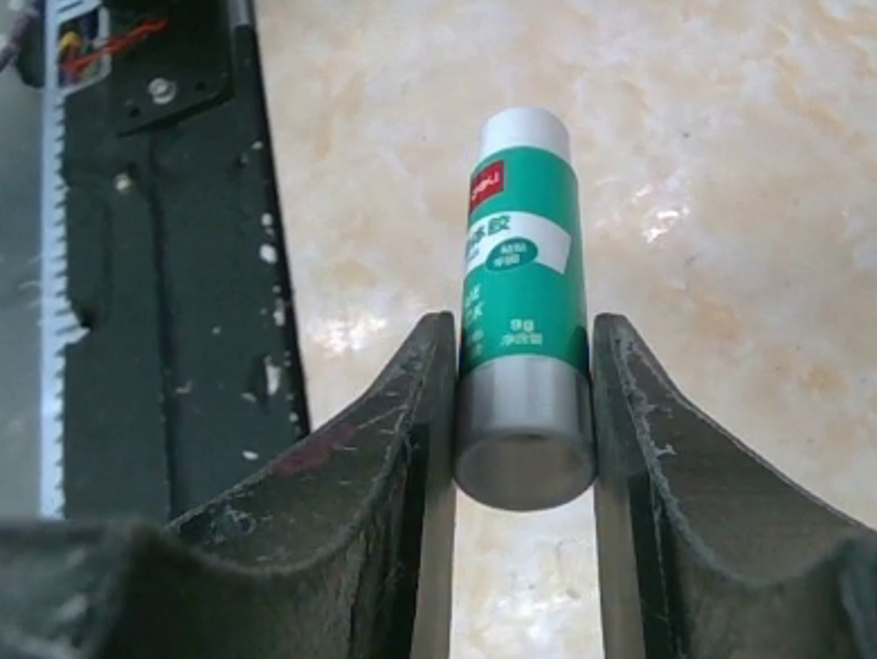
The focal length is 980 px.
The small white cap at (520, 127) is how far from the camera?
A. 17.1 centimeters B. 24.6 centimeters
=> A.
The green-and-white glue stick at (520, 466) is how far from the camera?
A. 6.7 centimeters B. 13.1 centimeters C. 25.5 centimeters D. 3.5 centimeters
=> B.
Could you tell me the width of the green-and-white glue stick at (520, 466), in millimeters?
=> 18 millimeters.
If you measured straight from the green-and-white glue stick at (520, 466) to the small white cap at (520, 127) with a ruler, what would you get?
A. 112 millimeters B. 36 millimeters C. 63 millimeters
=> C.
